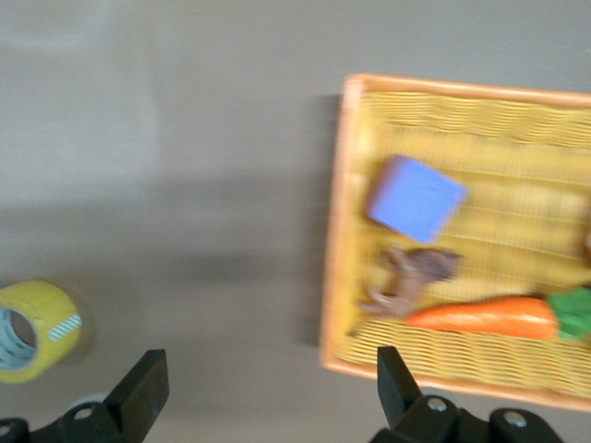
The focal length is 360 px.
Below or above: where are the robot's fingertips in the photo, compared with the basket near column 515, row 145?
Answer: In the photo, the robot's fingertips are below the basket near column 515, row 145.
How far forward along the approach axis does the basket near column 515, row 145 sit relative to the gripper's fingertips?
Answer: About 21.4 centimeters, forward only.
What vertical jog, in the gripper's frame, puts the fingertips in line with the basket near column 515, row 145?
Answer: Shift 11.6 centimeters up.
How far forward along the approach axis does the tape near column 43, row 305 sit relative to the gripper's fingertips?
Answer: About 23.9 centimeters, forward only.
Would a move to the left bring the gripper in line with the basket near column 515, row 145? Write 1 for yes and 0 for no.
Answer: 0
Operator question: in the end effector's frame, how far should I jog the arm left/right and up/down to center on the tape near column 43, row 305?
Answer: It's 27.8 centimeters left and 6.2 centimeters down in the gripper's frame.
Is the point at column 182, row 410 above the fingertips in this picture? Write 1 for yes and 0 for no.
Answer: 0.
